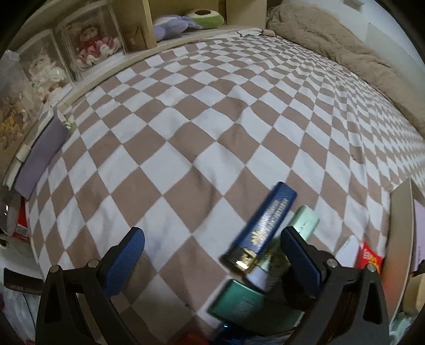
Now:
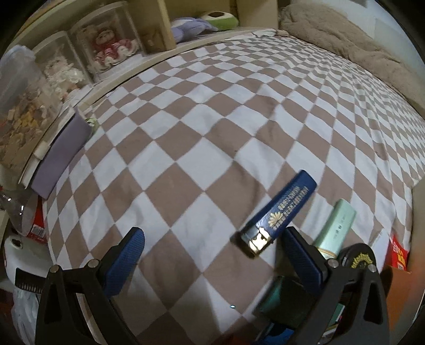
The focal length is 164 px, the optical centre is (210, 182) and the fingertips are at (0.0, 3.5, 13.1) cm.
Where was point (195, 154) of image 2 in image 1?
[157, 158]
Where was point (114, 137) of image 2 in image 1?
[88, 140]
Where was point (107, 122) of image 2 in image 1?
[83, 124]
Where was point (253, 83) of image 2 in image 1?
[225, 84]
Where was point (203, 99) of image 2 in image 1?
[173, 101]
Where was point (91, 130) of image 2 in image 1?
[68, 132]
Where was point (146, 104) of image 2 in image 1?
[119, 106]
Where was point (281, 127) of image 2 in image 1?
[247, 131]
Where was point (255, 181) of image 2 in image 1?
[212, 186]
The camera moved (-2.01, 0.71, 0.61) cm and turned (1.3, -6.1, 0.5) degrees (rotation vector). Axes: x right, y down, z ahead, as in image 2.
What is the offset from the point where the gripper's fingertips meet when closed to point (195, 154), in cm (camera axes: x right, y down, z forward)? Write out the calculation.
In image 1: (157, 158)
Lens distortion: too large to triangulate
Depth by eye ≈ 14.5 cm
Right of the camera = (x − centre x) × depth ÷ focal length = (195 − 210) × 14.5 ÷ 164 = -1.3 cm
Down from the camera = (y − centre y) × depth ÷ focal length = (154 − 182) × 14.5 ÷ 164 = -2.5 cm
Offset = (right, down, depth) − fingertips = (-1.3, -2.5, 14.5) − (0.0, 3.5, 13.1) = (-1.3, -6.0, 1.4) cm
Would closing now pinch that exact spot? no
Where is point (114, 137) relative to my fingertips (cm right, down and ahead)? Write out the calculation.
In image 1: (88, 140)
Lens distortion: too large to triangulate
Depth by eye ≈ 17.2 cm
Right of the camera ≈ -12.0 cm
Down from the camera ≈ -5.6 cm
Offset = (right, down, depth) − fingertips = (-12.0, -5.6, 17.2) − (0.0, 3.5, 13.1) = (-12.0, -9.1, 4.1) cm
Would closing now pinch that exact spot? no
